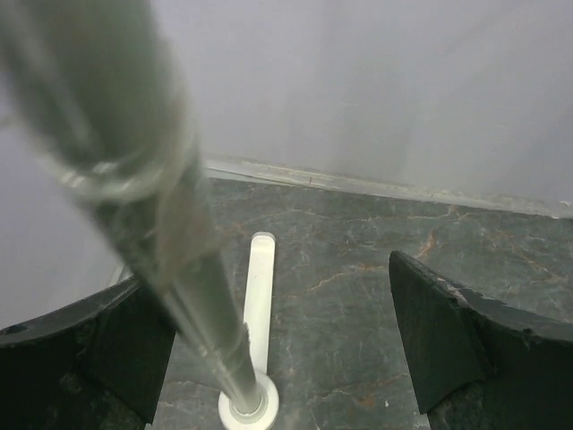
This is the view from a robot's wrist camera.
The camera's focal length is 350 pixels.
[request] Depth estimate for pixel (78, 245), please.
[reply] 40.0 centimeters
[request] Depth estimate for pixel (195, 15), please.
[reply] 35.0 centimeters
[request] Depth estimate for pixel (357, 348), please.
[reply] 38.0 centimeters
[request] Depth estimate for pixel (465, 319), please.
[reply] 8.4 centimeters
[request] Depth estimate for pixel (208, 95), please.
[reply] 43.1 centimeters
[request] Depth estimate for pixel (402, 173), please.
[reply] 47.2 centimeters
